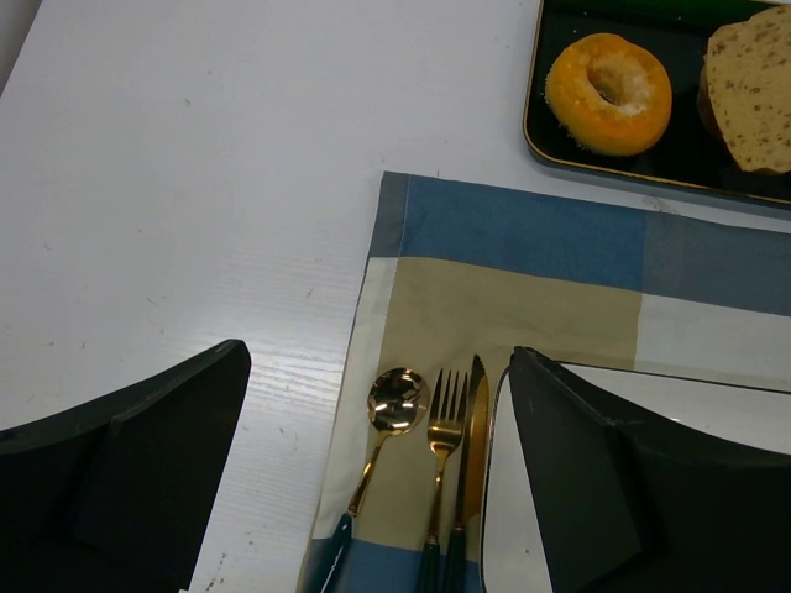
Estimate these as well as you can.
- axial distance tip to the donut at (x=608, y=93): 27.7cm
- distance, fingertips to the bread at (x=745, y=77): 36.6cm
- end effector lateral offset to the placemat at (x=485, y=271): 6.9cm right
- axial distance tip to the gold cutlery at (x=449, y=408): 7.2cm
- the placemat at (x=485, y=271) approach depth from the jaw tips: 15.6cm
- the donut at (x=608, y=93) lateral displacement from the jaws: 16.7cm right
